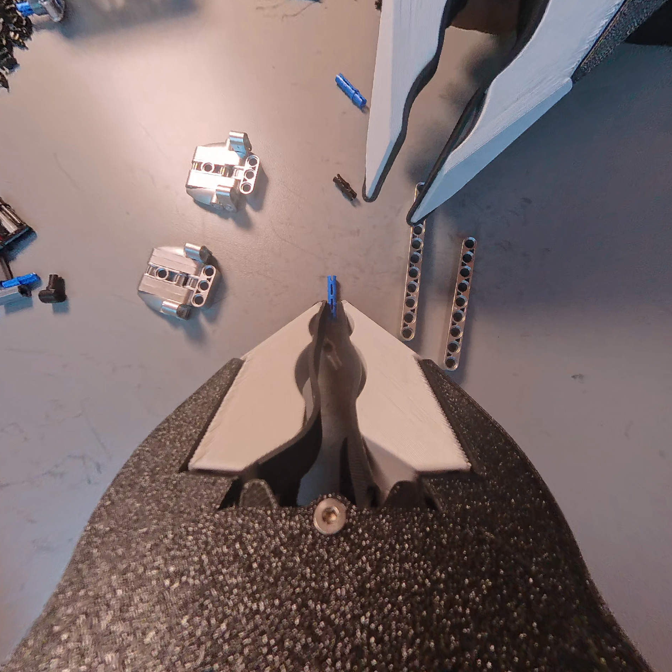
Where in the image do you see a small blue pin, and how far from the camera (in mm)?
(332, 290), 153 mm

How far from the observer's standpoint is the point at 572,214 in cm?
15.9

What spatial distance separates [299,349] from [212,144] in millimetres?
142

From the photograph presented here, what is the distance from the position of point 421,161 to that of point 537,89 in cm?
7.4

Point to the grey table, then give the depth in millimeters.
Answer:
(546, 437), 144 millimeters

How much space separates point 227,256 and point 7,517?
17.4cm

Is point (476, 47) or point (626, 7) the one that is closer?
point (626, 7)

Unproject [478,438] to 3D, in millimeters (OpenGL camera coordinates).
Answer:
(36, -26, -71)

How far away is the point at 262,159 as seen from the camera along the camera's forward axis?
168 mm

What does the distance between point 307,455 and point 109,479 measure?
5.43 inches

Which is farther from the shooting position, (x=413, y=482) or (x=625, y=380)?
(x=625, y=380)

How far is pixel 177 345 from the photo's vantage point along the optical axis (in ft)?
0.51

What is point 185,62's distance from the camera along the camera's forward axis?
0.18 meters

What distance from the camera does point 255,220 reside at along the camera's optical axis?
0.535 ft

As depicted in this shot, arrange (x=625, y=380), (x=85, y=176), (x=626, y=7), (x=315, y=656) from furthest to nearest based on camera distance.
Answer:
(x=85, y=176)
(x=625, y=380)
(x=626, y=7)
(x=315, y=656)

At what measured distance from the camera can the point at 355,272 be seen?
15.8cm

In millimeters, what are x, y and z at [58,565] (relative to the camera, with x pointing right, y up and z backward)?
(-138, -114, -141)

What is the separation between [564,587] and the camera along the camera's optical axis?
0.05m

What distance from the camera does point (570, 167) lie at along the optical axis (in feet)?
0.54
